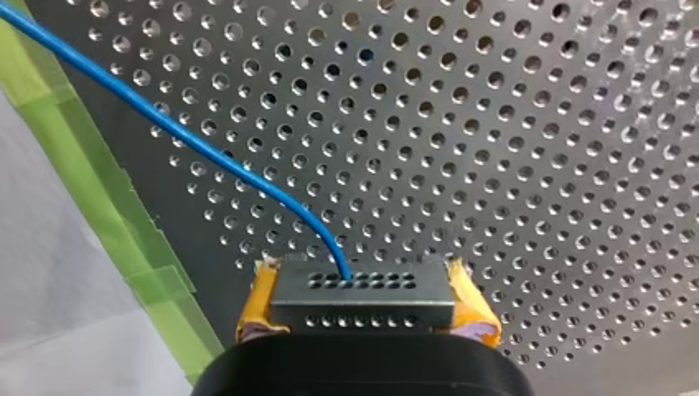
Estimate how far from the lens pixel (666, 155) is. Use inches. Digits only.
11.4
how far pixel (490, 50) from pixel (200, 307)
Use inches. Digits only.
10.0
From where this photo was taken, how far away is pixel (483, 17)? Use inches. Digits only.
10.2
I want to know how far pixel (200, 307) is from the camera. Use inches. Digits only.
13.9
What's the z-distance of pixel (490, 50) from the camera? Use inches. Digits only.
10.5
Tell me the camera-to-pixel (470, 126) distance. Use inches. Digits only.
11.5
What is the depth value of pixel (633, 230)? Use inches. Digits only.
12.2
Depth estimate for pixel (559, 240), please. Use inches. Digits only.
12.4
